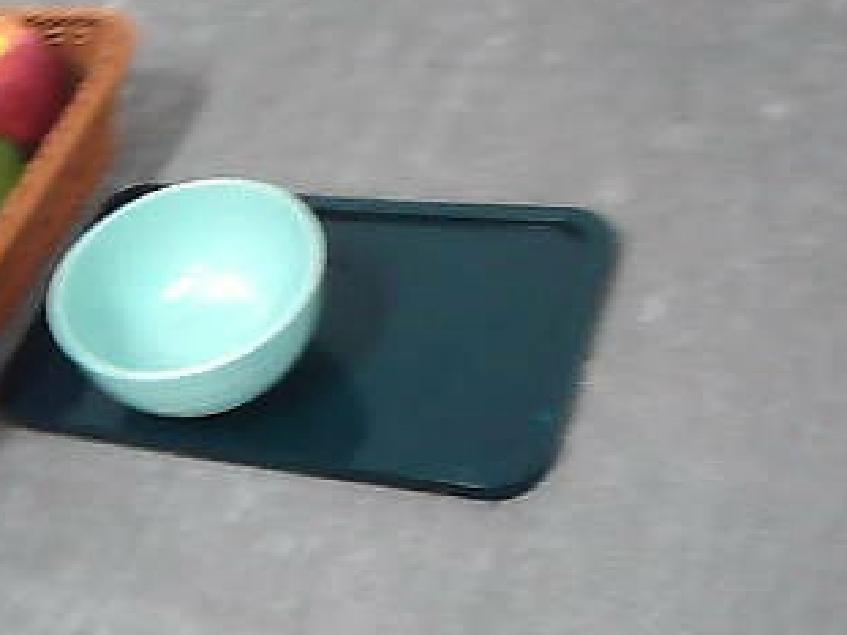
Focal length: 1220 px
Question: Hey, quick question: would the bowl near (x=189, y=292) be narrow enough for the gripper if the fingers open to 2.8 inches? (yes/no)
Answer: No

Question: Could you check if the bowl near (x=189, y=292) is to the left or right of the plate near (x=472, y=347) in this image?
Answer: Left

